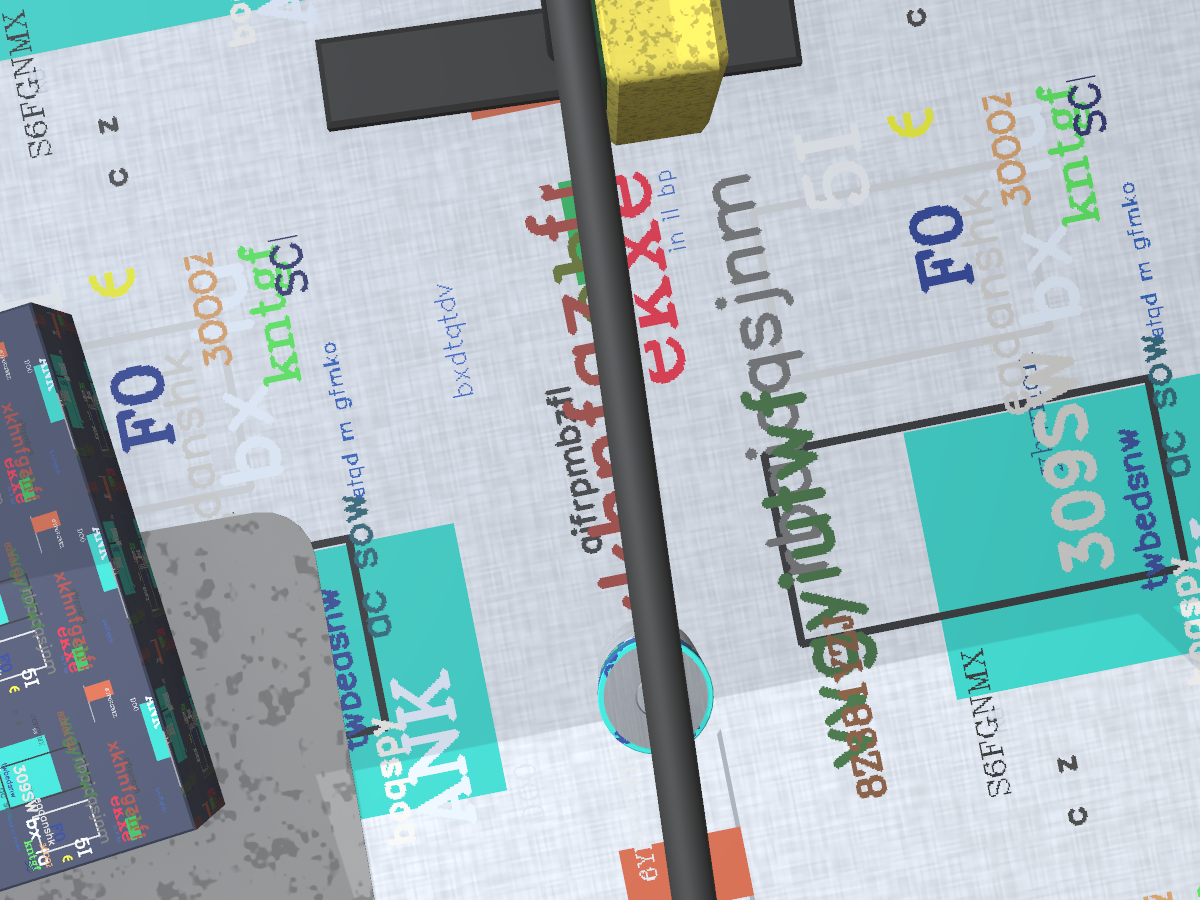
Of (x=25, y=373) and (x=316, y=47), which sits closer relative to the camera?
(x=25, y=373)

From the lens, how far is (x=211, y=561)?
3.004 ft

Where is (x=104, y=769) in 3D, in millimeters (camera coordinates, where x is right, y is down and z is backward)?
(-154, 99, -848)

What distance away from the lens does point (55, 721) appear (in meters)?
0.848

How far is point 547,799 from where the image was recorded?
3.005ft

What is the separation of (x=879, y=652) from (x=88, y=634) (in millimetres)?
262

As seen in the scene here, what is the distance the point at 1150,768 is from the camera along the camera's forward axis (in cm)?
91.6

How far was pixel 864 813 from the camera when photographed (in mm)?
916

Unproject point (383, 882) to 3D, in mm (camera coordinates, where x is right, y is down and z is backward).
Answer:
(-73, 145, -916)

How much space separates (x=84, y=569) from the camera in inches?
33.41

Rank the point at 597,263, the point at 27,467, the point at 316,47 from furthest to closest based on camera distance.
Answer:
the point at 316,47, the point at 27,467, the point at 597,263

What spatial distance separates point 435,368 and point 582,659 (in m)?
0.110

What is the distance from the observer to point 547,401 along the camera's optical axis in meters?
0.917

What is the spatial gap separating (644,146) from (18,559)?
0.816 ft

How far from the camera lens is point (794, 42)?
906 mm

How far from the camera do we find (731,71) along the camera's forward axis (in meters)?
0.908

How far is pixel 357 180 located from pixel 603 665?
1.438 feet

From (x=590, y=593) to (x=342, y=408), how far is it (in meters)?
0.104

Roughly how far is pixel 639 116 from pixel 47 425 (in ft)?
1.195

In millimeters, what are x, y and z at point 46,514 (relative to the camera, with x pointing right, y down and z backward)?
(-172, 20, -849)

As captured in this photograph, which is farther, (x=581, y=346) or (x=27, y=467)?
(x=581, y=346)

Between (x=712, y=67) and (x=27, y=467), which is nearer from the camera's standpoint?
(x=712, y=67)

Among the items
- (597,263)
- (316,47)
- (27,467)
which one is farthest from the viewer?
(316,47)
